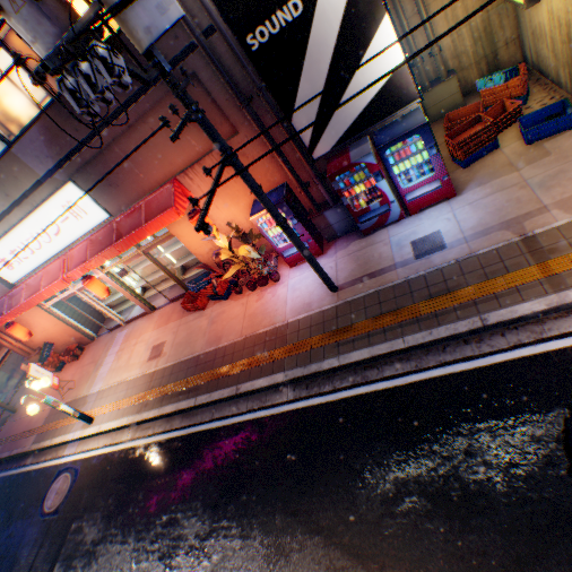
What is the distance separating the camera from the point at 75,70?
13.6ft

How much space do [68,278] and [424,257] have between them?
35.0 ft

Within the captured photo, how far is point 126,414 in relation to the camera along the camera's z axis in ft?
35.4

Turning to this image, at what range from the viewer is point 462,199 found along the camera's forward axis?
28.0ft

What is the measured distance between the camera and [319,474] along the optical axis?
6527 millimetres

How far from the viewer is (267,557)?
6.11 m

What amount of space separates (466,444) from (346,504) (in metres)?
2.13

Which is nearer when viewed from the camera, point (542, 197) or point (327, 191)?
point (542, 197)

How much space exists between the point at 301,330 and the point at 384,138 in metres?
4.79

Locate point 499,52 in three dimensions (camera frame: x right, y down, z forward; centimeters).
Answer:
(600, -660, 1033)

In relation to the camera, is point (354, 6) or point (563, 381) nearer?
point (563, 381)

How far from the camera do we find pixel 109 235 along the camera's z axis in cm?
1082

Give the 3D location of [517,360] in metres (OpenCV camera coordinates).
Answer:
(3.68, 1.18, 5.91)

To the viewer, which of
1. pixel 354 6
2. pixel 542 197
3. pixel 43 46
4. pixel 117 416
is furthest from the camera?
pixel 117 416

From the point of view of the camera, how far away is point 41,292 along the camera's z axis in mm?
12058

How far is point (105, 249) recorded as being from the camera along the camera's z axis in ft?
35.0

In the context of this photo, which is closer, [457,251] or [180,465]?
[457,251]

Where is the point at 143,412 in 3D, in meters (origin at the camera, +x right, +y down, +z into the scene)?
(-4.14, 3.63, 10.36)

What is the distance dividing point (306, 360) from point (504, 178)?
6.02 m

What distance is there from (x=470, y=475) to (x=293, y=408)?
11.5ft

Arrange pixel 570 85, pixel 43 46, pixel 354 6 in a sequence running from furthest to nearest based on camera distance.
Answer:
1. pixel 570 85
2. pixel 354 6
3. pixel 43 46

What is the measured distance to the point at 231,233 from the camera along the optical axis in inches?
433

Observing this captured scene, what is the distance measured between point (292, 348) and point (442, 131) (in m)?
7.82
